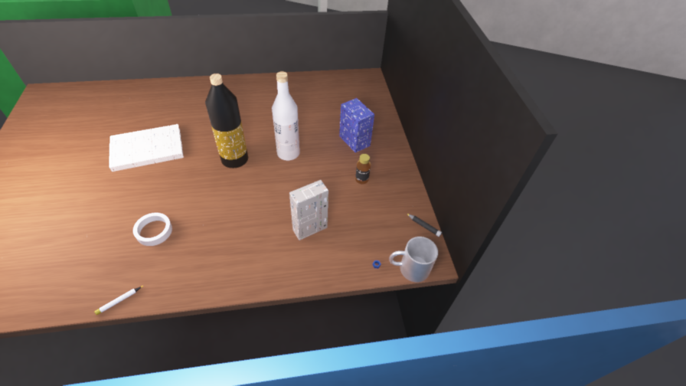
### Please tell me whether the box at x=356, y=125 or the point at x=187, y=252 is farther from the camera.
The box at x=356, y=125

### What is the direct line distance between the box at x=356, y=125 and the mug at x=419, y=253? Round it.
0.5 meters

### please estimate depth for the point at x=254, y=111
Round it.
1.5 meters

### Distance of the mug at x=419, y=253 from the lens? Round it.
1.1 meters

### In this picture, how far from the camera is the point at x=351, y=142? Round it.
1.3 meters

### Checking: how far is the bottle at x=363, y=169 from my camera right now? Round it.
1.2 meters

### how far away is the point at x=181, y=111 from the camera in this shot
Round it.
1.4 meters

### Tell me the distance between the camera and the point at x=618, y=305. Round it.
1.8 meters

